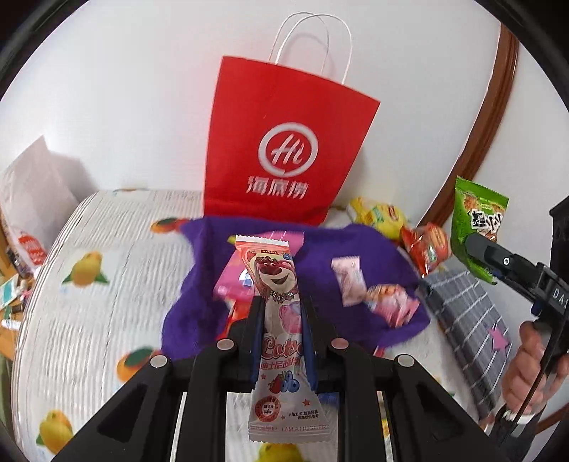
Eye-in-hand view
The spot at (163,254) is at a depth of 29.1 cm.
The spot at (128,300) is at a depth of 22.0 cm.
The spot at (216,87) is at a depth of 20.3 cm.
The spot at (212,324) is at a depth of 22.0 cm.
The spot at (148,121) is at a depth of 29.7 cm.
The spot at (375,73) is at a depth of 29.8 cm.
